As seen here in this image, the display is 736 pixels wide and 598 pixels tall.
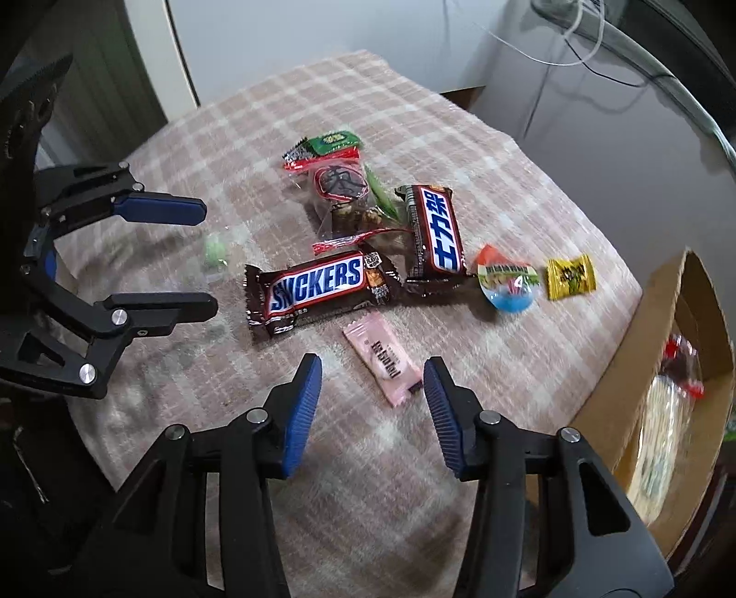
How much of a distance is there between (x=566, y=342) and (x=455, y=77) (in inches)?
22.03

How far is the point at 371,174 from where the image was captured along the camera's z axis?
0.171 meters

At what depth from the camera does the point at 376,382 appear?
0.136 m

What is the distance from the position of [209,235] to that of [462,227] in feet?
0.541

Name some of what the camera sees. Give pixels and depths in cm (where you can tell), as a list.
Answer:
- small yellow square packet (571, 276): 15.8 cm
- blue-and-white label (435, 235): 14.8 cm
- green-topped packet (334, 140): 18.8 cm
- open cardboard box (644, 368)
- red-ringed label (343, 193): 14.5 cm
- round red-and-blue sweet (508, 284): 14.1 cm

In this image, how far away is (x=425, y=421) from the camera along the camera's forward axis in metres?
0.130

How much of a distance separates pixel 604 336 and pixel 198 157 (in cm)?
35.2

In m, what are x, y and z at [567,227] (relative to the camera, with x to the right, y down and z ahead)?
(0.160, -0.051, 0.185)

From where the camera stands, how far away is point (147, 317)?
0.292 feet

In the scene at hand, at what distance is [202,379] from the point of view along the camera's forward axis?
0.127m

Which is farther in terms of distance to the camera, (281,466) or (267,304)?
(267,304)

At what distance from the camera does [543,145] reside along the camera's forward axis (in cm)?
49.2

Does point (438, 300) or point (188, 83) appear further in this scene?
point (188, 83)

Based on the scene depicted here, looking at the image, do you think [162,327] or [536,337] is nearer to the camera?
[162,327]

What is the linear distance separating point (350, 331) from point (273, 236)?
76 mm

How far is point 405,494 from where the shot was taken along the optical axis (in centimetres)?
11.3

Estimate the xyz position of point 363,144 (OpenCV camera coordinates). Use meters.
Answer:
(-0.005, -0.114, 0.201)

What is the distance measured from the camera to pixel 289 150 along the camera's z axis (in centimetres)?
18.4
